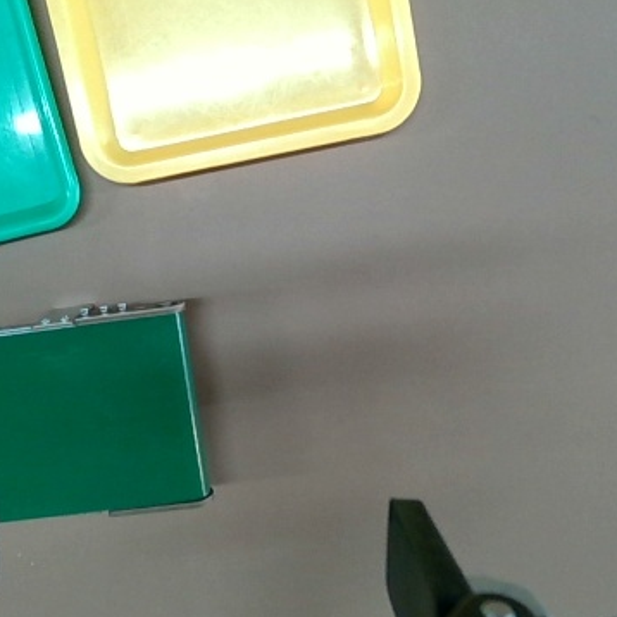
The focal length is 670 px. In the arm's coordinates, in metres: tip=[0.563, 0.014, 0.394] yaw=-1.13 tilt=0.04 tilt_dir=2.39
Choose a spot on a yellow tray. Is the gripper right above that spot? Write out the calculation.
Yellow tray: pixel (228, 2)
Where the gripper would land: (241, 281)
Offset right in the picture ≈ -0.007 m
Offset up in the picture ≈ 0.222 m
Picture right, in the arm's axes = (cos(yaw), sin(yaw)) = (cos(-1.13), sin(-1.13)) = (0.427, -0.904)
Picture up, in the arm's axes = (-sin(yaw), cos(yaw)) = (0.904, 0.427)
Move = offset right · picture right + offset up · picture up = -0.007 · (0.427, -0.904) + 0.222 · (0.904, 0.427) = (0.198, 0.101) m
Target = tip + move = (0.563, 0.014) + (0.198, 0.101) = (0.761, 0.115) m
Distance to move = √(0.198² + 0.101²) = 0.222 m
Lined up (within 0.02 m)? 0.222 ≥ 0.02, so no
